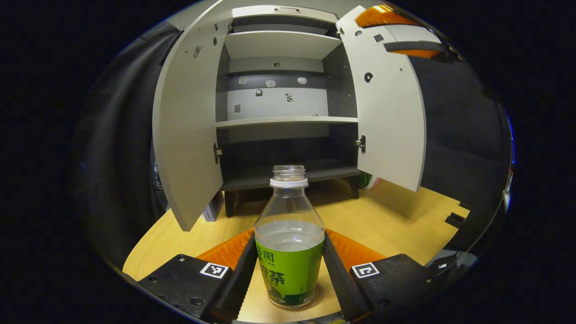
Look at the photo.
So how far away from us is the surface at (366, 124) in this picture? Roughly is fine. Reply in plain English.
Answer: The estimated depth of the surface at (366, 124) from the camera is 16 inches.
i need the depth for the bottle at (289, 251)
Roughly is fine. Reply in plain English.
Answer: The bottle at (289, 251) sits 4 inches from the camera.
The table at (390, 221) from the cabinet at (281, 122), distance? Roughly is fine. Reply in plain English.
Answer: Between the table at (390, 221) and the cabinet at (281, 122), the distance is 19 inches.
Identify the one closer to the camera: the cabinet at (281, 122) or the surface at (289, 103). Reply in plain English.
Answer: Weighing the cabinet at (281, 122) against the surface at (289, 103) for camera distance, the nearer is the cabinet at (281, 122).
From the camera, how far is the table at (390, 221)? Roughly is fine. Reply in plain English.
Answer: The image puts the table at (390, 221) at a depth of 14 inches.
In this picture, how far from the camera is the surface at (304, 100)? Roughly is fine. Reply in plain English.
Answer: The depth of the surface at (304, 100) is 26 inches.
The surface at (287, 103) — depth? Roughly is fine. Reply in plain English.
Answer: The camera is separated from the surface at (287, 103) by 26 inches.
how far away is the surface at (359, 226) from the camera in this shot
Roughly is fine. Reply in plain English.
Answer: The scene depth at the surface at (359, 226) is 14 inches.
